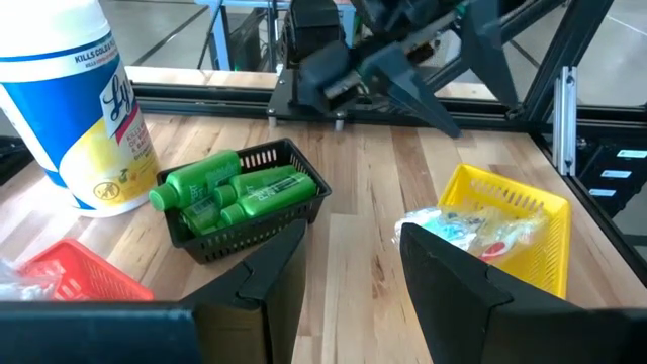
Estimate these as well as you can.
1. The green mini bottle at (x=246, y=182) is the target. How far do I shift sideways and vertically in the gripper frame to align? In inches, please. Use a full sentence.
To center the green mini bottle at (x=246, y=182) on the tool axis, the gripper moves 3.7 in left and 2.3 in down.
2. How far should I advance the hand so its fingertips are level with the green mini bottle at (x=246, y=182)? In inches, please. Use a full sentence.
The gripper's remaining advance to be level with the green mini bottle at (x=246, y=182) is 8.8 in.
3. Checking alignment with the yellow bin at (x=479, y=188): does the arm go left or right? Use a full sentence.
In this image, the yellow bin at (x=479, y=188) sits on the gripper's right.
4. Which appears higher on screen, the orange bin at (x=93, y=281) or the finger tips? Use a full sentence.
The finger tips are higher in the frame.
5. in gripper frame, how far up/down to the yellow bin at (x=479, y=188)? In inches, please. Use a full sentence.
The TCP, moving up or down in the end effector's frame to center on the yellow bin at (x=479, y=188), needs to go 2.9 in down.
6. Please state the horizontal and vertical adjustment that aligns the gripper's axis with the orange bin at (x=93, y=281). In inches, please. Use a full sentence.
To line the gripper up with the orange bin at (x=93, y=281), it should move 8.5 in left and 4.8 in down.
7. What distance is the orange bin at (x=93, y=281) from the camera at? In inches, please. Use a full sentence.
The distance between the lens and the orange bin at (x=93, y=281) is 11.3 in.
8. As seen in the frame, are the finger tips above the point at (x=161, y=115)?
No.
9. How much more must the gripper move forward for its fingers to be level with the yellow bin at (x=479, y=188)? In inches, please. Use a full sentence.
The remaining forward travel before the fingers are even with the yellow bin at (x=479, y=188) is 9.7 in.
